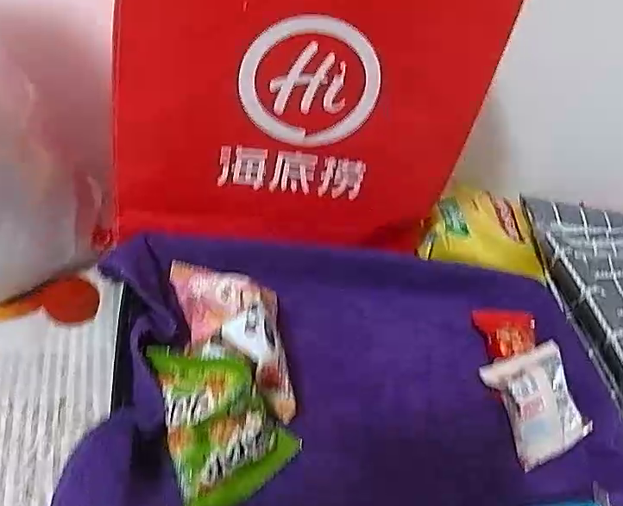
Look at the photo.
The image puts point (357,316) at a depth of fifteen inches.
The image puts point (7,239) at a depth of eleven inches.
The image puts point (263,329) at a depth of eleven inches.
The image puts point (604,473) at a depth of twelve inches.
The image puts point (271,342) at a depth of eleven inches.
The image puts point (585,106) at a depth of twenty inches.
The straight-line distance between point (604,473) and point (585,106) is fifteen inches.
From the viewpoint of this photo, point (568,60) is eighteen inches away.
